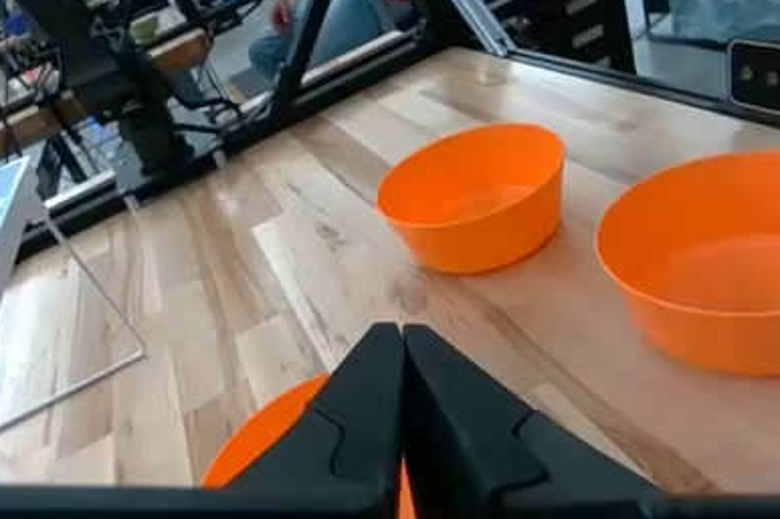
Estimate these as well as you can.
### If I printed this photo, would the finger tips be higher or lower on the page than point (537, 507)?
higher

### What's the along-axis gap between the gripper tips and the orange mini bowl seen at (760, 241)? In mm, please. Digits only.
212

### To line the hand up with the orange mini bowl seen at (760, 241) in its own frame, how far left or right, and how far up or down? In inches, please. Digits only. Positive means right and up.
7.7, -2.1

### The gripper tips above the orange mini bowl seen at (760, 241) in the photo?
no

